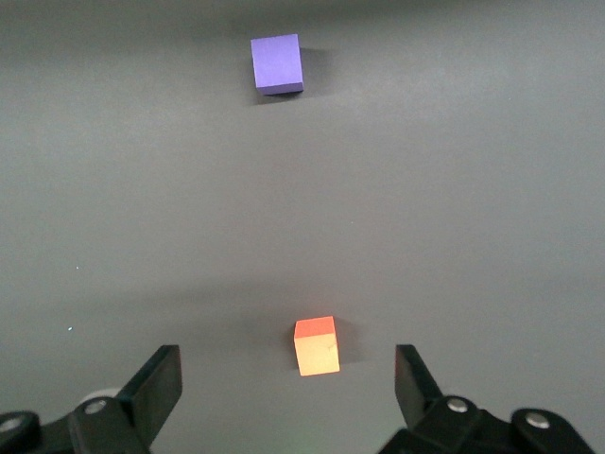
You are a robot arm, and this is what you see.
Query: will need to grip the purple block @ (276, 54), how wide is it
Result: About 6.3 centimeters
